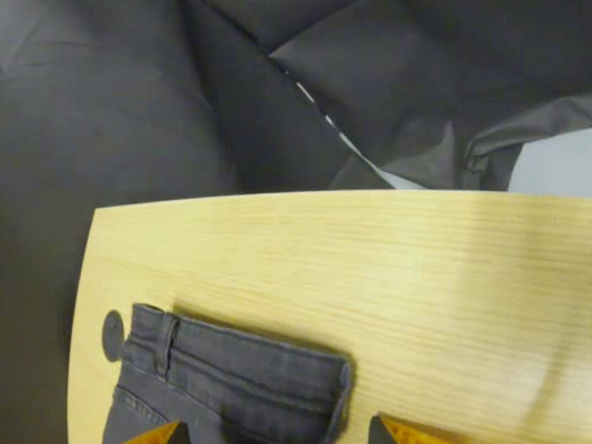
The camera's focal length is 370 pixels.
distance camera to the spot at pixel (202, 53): 21.1 in
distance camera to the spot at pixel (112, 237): 15.2 in
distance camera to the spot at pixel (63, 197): 16.2 in
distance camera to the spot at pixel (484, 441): 4.5 in
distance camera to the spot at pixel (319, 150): 33.8 in
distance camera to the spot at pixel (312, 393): 6.1 in
